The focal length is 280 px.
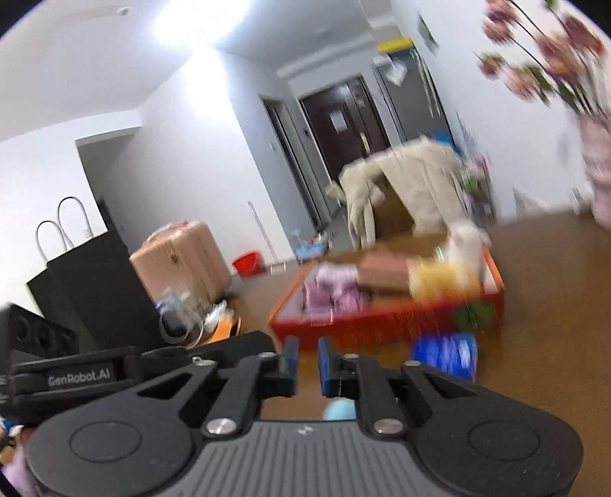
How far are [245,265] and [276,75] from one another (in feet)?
10.427

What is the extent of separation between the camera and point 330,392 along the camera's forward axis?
95 mm

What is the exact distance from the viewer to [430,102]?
227.4 centimetres

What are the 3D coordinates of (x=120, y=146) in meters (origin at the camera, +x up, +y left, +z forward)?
(1.832, 2.646, 3.064)

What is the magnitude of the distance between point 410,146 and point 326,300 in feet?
2.898

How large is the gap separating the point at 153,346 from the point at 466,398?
663mm

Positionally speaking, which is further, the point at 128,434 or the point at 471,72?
the point at 471,72

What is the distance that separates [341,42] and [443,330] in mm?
4673

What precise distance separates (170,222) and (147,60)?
6.899ft

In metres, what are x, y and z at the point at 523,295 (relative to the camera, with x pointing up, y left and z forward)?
(-0.027, -0.315, 0.325)

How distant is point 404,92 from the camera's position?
2.311m

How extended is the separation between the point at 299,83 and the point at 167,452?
518.4 cm

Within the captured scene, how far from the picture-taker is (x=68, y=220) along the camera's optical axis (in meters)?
1.953

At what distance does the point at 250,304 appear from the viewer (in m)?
0.687

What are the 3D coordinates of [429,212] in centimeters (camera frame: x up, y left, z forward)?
(25.1, -47.8, 102.6)

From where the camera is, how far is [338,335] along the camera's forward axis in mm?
378

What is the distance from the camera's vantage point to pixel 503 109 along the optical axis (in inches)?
35.12

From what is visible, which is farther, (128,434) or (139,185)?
(139,185)

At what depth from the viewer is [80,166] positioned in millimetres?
2086

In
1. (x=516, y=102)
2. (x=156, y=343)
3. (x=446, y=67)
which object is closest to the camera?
(x=156, y=343)

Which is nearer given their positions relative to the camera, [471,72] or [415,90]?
[471,72]

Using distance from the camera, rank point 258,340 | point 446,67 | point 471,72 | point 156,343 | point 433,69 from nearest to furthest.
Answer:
1. point 258,340
2. point 156,343
3. point 471,72
4. point 446,67
5. point 433,69

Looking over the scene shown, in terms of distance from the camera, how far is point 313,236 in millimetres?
3691
